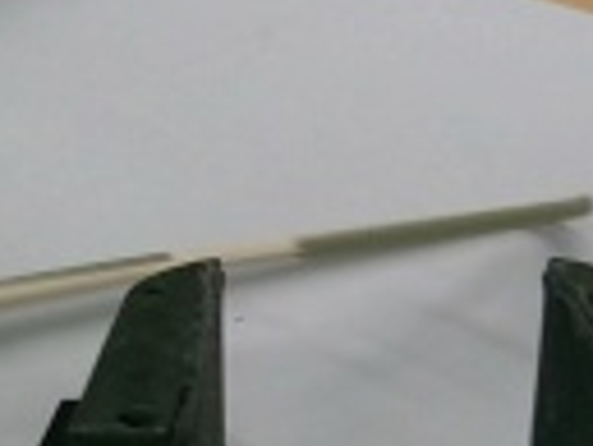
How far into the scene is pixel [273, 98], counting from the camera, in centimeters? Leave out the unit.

40.9

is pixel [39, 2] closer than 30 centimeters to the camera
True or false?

false

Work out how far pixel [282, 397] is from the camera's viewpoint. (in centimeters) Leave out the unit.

28.4

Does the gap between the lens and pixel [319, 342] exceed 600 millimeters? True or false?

false

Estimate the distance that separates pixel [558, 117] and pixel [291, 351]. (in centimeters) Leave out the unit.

15.8

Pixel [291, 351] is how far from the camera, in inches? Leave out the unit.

11.7

